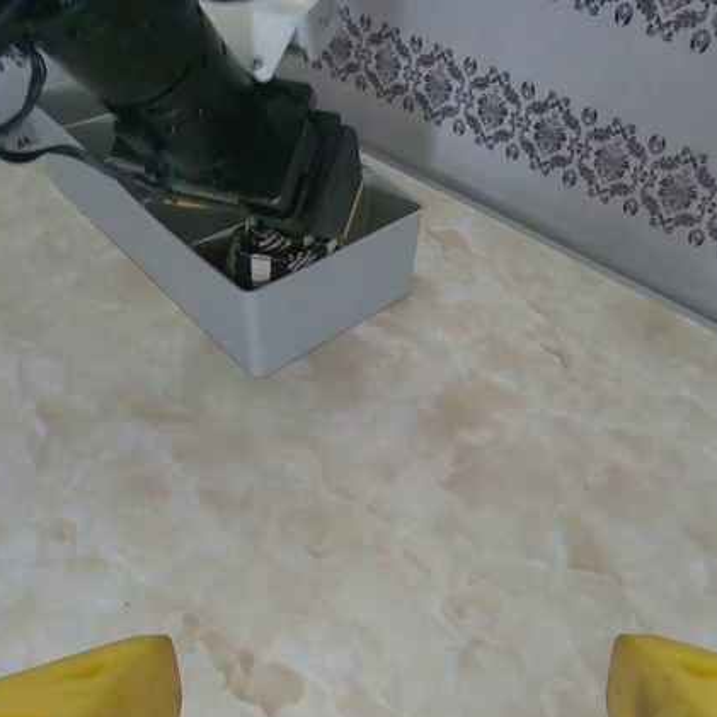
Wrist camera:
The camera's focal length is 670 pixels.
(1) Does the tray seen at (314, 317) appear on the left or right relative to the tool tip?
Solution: left
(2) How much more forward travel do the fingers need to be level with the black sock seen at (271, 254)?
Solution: around 34.3 centimeters
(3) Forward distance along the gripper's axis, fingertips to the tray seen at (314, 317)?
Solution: around 37.4 centimeters
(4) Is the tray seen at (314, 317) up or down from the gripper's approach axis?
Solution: down
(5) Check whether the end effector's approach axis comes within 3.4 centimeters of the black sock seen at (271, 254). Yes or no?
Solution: no
